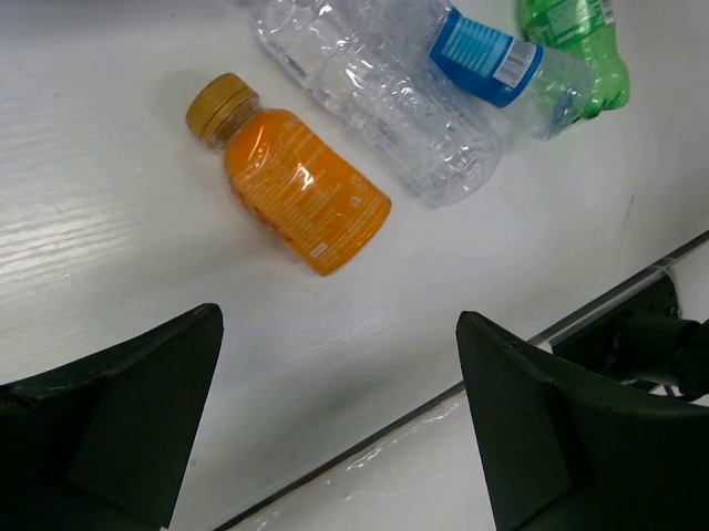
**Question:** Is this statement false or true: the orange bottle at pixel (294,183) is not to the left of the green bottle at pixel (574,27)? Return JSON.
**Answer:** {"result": "false"}

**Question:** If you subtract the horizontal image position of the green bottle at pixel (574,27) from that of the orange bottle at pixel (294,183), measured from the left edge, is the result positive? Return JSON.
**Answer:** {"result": "no"}

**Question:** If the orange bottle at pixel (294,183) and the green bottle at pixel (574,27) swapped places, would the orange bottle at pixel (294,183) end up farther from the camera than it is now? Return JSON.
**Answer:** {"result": "yes"}

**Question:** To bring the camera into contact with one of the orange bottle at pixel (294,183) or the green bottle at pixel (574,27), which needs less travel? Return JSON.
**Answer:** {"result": "the orange bottle"}

